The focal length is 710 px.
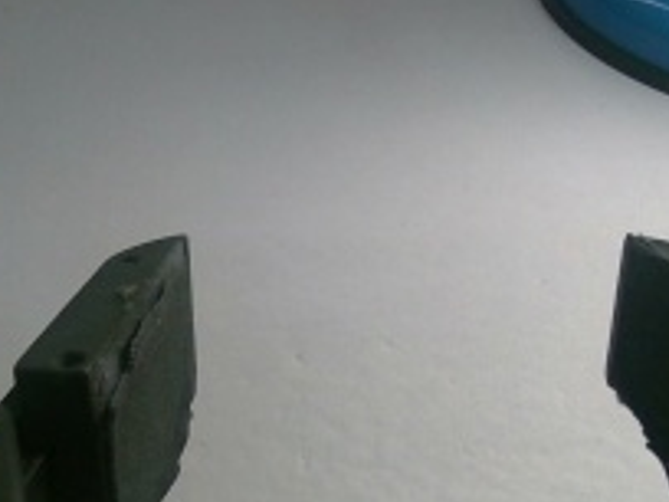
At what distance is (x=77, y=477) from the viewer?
0.226 feet

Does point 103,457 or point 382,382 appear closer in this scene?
point 103,457

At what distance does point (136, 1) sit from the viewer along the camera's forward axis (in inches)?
10.27

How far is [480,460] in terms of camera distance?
0.523 ft

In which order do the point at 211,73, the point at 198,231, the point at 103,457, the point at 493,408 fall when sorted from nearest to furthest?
the point at 103,457 → the point at 493,408 → the point at 198,231 → the point at 211,73

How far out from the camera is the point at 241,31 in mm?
256

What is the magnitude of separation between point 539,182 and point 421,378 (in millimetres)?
84

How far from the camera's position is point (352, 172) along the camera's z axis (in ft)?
0.71

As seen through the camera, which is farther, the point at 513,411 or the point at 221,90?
the point at 221,90

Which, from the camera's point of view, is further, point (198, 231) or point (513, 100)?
point (513, 100)

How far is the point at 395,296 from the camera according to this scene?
0.612ft

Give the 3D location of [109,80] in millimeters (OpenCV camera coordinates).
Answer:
(-72, -55, 230)

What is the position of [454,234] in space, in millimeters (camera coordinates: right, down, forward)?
(34, -5, 203)

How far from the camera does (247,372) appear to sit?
0.550ft

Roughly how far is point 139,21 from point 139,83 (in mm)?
35

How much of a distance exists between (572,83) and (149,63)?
0.487 ft

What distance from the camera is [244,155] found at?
215mm

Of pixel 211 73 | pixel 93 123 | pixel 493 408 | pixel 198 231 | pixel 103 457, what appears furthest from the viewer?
pixel 211 73

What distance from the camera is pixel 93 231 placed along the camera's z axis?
190 mm

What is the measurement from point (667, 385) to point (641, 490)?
8.5 centimetres

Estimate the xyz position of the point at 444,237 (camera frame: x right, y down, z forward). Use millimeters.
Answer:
(31, -4, 202)

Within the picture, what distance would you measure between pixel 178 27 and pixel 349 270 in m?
0.12
